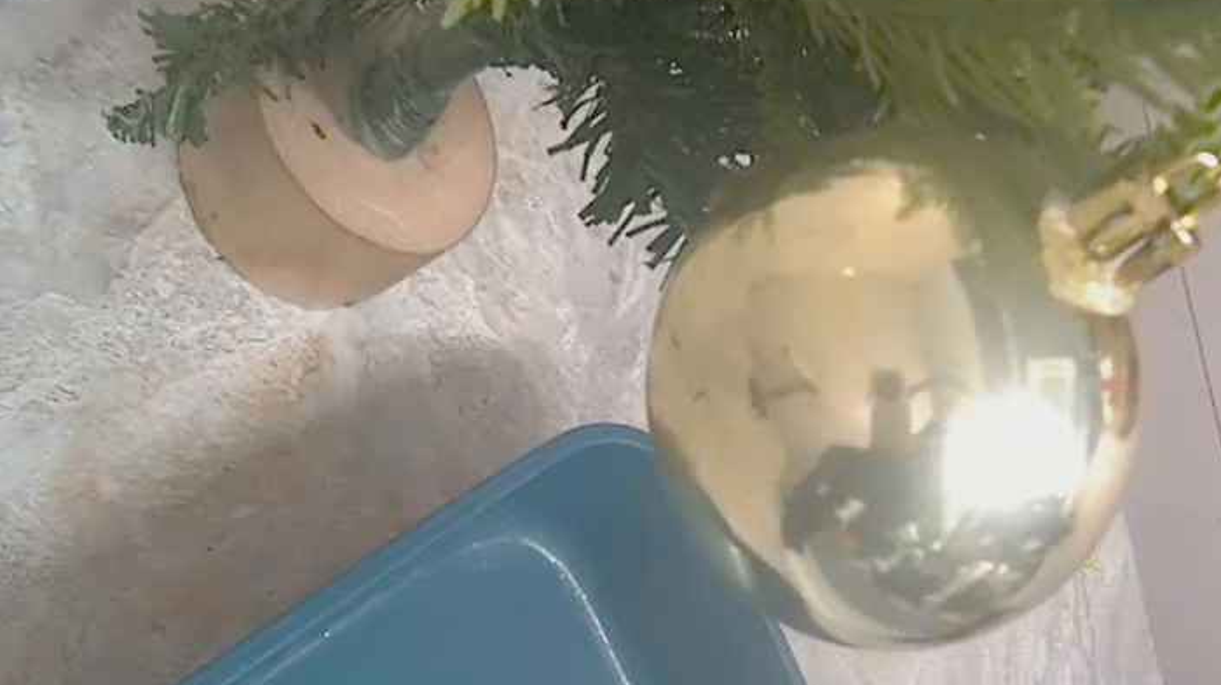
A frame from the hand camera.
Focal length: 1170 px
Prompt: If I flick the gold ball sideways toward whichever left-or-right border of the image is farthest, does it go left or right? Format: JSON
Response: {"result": "left"}

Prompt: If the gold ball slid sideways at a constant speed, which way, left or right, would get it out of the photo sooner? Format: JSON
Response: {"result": "right"}

